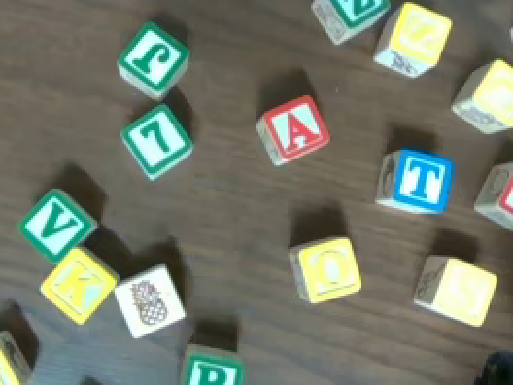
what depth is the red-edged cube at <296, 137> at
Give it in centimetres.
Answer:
About 35.2 centimetres.
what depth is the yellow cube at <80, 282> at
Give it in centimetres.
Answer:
About 33.7 centimetres.
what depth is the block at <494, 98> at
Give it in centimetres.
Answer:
About 36.1 centimetres.
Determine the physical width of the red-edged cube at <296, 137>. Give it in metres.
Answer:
Just about 0.036 metres.
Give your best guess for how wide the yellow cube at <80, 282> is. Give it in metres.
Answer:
Maybe 0.030 metres.
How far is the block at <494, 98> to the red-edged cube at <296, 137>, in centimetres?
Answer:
The distance is about 11.8 centimetres.
